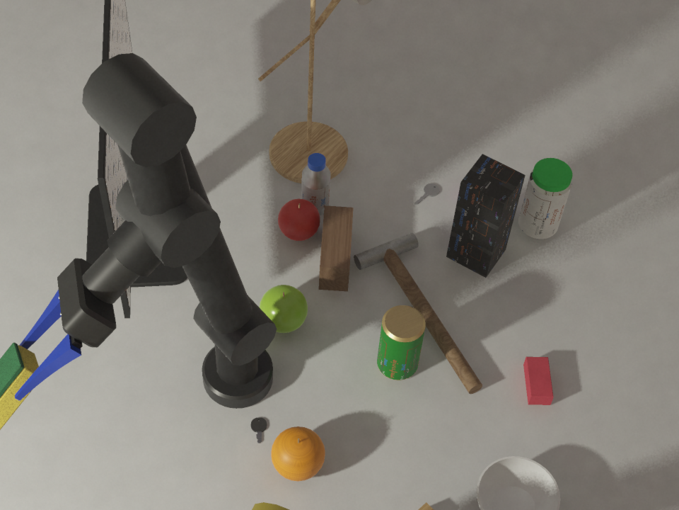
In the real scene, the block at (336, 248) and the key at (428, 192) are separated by 0.8 ft, point to point.
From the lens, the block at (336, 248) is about 6.3 ft away.
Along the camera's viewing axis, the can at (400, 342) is 5.8 ft out.
